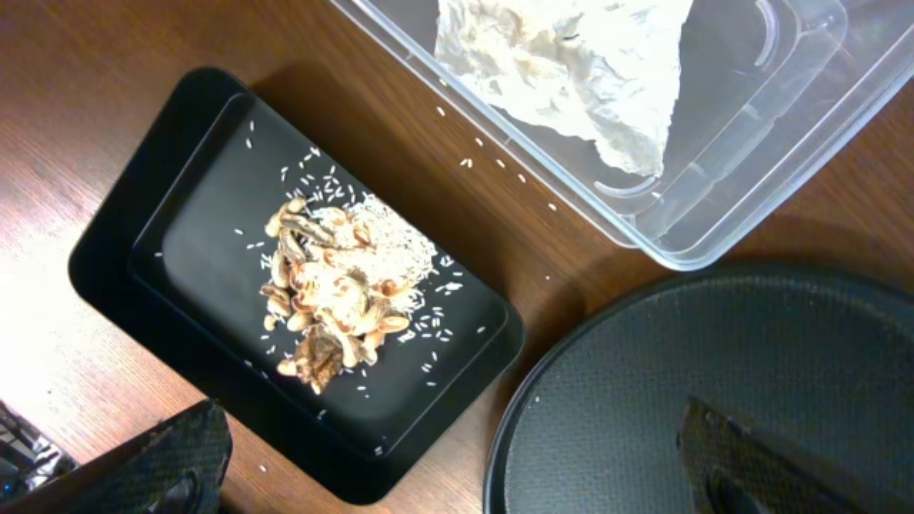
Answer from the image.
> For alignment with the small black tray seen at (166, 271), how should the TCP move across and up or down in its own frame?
22.0 centimetres left, 9.0 centimetres down
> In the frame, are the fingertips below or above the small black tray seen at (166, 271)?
below
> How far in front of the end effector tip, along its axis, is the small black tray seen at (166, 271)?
23.6 centimetres
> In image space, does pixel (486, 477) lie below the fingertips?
yes
